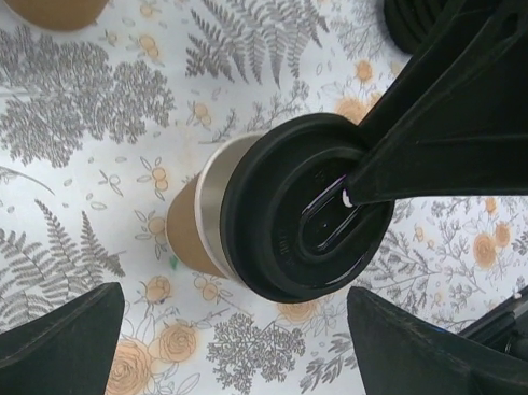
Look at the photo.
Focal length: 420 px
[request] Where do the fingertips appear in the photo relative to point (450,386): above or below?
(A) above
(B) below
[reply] A
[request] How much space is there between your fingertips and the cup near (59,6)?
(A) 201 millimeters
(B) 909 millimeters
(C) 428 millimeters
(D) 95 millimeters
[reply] A
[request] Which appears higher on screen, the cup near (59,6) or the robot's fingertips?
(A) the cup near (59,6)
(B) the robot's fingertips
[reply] A
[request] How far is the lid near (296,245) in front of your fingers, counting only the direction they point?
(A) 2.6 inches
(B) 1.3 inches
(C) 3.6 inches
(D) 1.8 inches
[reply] B
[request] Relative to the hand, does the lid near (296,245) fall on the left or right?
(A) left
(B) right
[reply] B
